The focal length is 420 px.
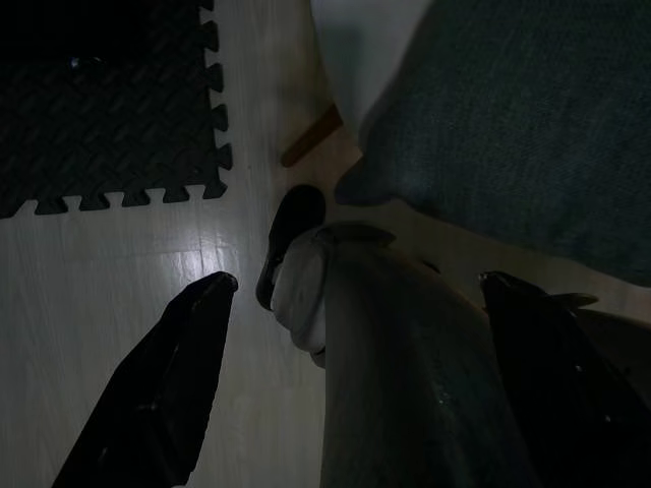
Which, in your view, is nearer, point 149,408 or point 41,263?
point 149,408

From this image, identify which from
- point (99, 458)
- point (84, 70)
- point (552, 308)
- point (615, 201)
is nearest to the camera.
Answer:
point (99, 458)

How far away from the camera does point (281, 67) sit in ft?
1.983

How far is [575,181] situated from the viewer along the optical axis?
6.01 inches

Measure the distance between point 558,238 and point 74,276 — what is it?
0.648m

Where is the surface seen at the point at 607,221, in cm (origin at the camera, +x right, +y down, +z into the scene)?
(10.4, -0.8, 15.4)

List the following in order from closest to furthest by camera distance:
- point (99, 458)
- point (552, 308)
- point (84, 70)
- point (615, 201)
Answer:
1. point (99, 458)
2. point (552, 308)
3. point (615, 201)
4. point (84, 70)

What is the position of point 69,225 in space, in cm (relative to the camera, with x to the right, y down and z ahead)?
(-37.6, -2.5, 60.0)

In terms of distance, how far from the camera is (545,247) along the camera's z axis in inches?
7.12

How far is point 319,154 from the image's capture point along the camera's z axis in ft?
2.072

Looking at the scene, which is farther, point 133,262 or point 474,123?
point 133,262

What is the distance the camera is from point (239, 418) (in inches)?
26.87

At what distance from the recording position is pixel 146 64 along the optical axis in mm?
564

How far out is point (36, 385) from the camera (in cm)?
63.2

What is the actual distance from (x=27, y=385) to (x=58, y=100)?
1.400 feet

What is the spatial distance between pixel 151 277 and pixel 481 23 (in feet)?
1.937

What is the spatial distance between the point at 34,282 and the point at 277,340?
0.369m

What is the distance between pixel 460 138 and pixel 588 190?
0.051 m

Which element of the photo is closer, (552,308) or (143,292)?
(552,308)

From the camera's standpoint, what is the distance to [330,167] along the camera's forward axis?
638 millimetres

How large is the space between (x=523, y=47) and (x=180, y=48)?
21.17 inches

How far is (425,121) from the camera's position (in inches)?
6.98

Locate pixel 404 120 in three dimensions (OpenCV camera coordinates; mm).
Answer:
(34, -55, 187)
